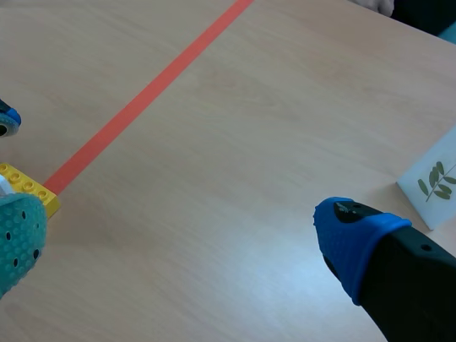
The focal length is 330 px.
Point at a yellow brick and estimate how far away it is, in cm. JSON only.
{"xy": [23, 183], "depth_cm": 29.7}
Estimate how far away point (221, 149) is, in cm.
36.9
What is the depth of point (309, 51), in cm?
46.6
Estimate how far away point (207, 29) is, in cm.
46.3
